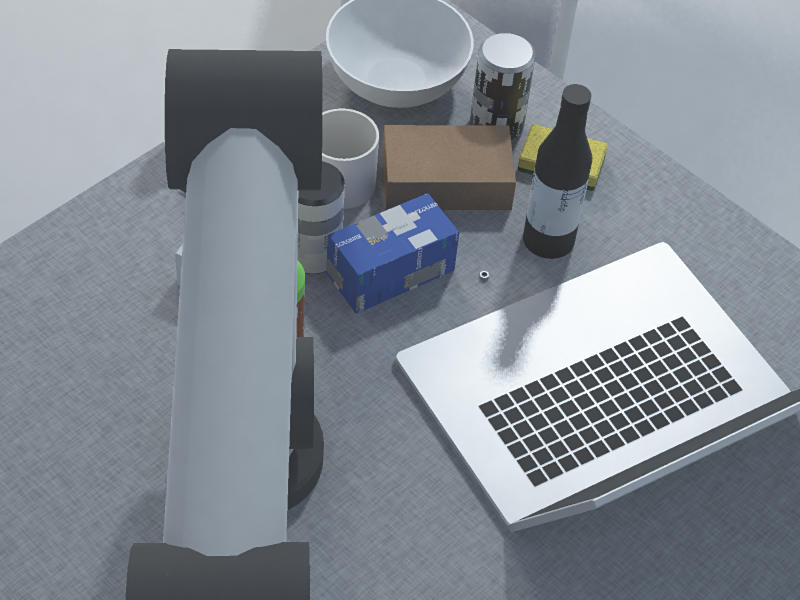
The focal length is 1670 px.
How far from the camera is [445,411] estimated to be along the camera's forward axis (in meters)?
1.74

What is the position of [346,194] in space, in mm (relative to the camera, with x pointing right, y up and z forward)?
(-61, 120, 1901)

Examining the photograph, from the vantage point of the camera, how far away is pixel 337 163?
186.0cm

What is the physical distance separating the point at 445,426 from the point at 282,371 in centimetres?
56.6

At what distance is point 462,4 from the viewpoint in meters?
3.13

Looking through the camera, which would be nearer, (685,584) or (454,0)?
(685,584)

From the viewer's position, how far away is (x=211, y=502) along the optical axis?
1.11 m

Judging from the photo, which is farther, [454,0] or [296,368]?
[454,0]

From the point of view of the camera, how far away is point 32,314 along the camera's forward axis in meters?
1.80

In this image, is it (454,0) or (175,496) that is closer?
(175,496)

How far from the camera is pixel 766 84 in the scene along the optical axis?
3.04m

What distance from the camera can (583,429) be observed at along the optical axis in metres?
1.73

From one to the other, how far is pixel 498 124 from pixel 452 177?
117 mm

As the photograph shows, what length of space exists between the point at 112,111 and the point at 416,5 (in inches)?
38.98

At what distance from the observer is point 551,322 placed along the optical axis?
5.967 ft

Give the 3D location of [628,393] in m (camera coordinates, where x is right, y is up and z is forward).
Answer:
(0.242, -0.099, 1.765)

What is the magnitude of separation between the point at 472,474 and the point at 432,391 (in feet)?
0.35
